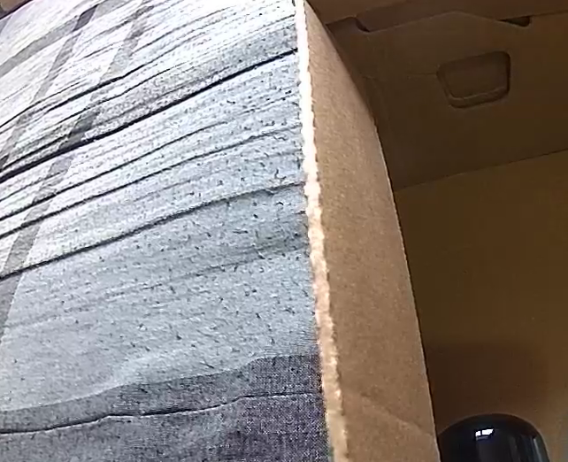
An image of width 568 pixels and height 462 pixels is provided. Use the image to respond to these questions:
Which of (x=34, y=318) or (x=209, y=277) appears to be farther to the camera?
(x=34, y=318)

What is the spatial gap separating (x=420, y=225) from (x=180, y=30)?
37.7cm

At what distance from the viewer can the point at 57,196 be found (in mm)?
401

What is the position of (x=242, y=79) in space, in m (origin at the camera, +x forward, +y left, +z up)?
(0.387, 0.033, 0.110)

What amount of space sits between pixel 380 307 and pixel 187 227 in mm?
206

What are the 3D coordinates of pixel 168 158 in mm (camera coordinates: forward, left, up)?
(360, 78, 50)

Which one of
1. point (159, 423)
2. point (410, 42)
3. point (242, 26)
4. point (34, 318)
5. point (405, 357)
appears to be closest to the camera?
point (405, 357)

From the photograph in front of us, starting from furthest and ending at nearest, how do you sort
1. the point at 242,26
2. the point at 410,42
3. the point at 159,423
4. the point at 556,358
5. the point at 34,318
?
the point at 242,26 → the point at 34,318 → the point at 159,423 → the point at 410,42 → the point at 556,358

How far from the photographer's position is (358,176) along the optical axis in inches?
5.48

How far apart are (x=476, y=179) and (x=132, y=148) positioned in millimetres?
259

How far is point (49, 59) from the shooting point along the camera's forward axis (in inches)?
24.82

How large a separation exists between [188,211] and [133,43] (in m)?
0.316

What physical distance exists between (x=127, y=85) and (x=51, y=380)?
0.294m

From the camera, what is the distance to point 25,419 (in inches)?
10.49

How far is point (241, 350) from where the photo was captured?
23.2 centimetres

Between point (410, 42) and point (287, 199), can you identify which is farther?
point (287, 199)

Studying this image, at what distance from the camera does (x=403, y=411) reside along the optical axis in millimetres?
99

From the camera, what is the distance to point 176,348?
0.820 feet

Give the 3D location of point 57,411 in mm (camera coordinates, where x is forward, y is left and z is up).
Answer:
(260, 124, -86)

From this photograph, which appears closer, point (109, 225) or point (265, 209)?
point (265, 209)

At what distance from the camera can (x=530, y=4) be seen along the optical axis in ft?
0.600

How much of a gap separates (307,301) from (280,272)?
0.024m

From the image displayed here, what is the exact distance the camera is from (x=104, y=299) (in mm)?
297
